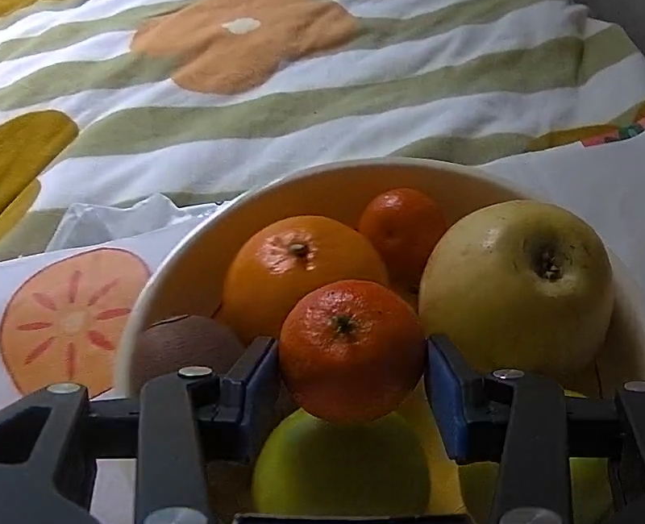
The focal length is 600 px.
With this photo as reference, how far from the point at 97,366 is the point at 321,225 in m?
0.117

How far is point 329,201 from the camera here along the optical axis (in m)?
0.263

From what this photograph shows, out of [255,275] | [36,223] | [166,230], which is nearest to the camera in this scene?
[255,275]

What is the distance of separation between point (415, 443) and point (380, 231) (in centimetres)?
9.6

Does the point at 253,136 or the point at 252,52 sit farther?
the point at 252,52

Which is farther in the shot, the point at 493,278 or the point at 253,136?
the point at 253,136

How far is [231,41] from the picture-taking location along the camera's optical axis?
0.719m

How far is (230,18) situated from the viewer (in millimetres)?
754

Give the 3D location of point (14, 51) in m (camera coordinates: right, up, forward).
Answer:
(-0.459, 0.298, 0.762)

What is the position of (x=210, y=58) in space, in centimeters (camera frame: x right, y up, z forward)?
(-13.9, 24.6, 69.8)

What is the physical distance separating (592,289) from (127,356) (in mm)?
164

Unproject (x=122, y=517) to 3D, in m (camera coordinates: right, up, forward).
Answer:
(-0.074, -0.095, 0.199)

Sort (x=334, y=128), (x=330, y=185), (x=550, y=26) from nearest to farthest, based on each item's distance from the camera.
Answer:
(x=330, y=185) < (x=334, y=128) < (x=550, y=26)

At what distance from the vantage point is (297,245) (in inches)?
8.34

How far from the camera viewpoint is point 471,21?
2.342ft

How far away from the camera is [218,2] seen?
0.787m

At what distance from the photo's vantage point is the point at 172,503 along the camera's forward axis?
0.229ft

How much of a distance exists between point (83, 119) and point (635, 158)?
574mm

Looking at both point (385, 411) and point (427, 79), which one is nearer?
point (385, 411)

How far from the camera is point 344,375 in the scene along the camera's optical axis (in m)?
0.134

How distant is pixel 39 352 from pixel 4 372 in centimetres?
2.0

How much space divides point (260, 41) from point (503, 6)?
324 millimetres

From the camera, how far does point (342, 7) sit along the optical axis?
767mm
